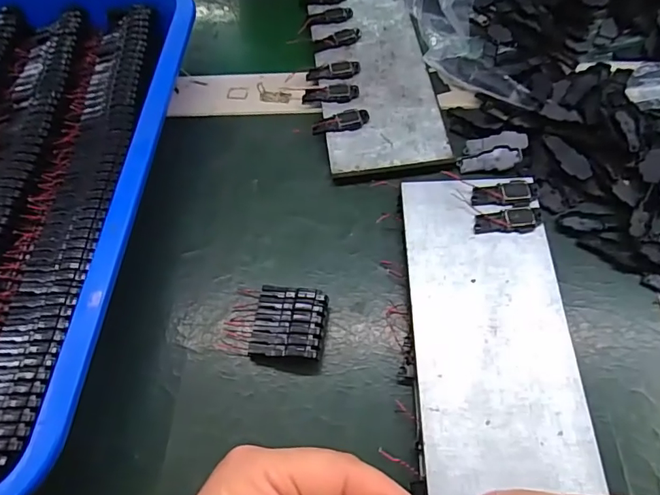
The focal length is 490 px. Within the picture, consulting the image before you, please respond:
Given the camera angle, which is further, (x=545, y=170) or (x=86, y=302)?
(x=545, y=170)

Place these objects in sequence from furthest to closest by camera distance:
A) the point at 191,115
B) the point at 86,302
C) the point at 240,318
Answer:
the point at 191,115, the point at 240,318, the point at 86,302

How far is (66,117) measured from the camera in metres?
0.334

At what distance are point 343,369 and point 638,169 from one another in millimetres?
222

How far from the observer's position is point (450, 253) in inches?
10.79

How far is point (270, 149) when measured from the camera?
1.111 ft

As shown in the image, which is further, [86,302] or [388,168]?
[388,168]

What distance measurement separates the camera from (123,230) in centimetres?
26.1

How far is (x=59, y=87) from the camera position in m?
0.338

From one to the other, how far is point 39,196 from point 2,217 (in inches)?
1.00

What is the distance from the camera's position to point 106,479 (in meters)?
0.245

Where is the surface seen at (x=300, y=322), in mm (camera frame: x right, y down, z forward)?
(-16, 40, 261)

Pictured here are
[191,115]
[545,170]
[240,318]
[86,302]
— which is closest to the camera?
[86,302]

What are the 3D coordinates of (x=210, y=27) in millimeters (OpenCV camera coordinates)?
(-101, -185, 408)

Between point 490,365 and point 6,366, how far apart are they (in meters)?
0.242

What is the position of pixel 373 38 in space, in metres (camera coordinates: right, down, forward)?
(0.034, -0.163, 0.377)

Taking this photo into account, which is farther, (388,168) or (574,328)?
(388,168)

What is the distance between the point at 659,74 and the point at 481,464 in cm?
29.8

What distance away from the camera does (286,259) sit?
0.974 ft

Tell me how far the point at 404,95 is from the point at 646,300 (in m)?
0.199

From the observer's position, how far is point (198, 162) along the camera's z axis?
337mm

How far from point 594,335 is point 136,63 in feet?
1.109

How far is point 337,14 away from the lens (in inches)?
15.32
